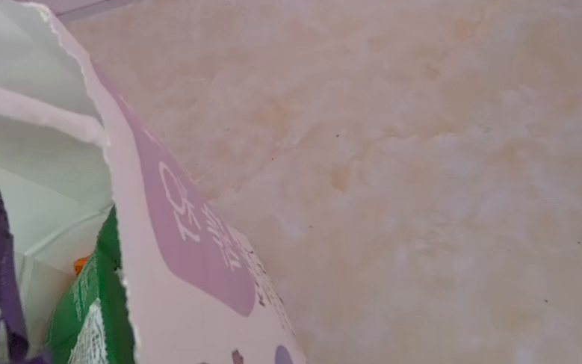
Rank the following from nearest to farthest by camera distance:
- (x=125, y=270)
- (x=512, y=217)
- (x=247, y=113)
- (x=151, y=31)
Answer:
1. (x=125, y=270)
2. (x=512, y=217)
3. (x=247, y=113)
4. (x=151, y=31)

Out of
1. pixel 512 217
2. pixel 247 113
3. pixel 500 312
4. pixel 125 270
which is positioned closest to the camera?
pixel 125 270

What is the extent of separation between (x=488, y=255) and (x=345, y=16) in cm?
22.1

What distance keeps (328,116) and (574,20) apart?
0.643 ft

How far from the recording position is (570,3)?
1.515ft

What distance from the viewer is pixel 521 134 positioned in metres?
0.415

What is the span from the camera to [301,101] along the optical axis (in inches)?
17.40

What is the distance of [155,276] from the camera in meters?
0.101

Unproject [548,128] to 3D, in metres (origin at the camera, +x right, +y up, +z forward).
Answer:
(0.171, 0.038, 0.417)

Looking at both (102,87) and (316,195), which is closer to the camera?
(102,87)

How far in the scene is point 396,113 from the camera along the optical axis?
43.0 cm

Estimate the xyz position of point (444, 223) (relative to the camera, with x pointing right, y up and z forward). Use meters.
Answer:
(0.097, -0.024, 0.391)

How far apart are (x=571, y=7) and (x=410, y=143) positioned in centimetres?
16.8

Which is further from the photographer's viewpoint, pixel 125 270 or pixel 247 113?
pixel 247 113

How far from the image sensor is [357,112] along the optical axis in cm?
43.3

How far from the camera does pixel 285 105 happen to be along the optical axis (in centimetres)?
44.1

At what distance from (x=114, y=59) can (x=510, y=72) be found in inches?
13.42

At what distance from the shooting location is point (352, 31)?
468 mm

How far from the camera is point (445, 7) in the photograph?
471 millimetres

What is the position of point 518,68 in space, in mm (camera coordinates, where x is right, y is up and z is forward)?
(163, 84, 440)

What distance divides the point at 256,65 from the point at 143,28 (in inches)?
5.24

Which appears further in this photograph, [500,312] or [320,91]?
[320,91]

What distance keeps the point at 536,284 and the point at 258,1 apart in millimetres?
311
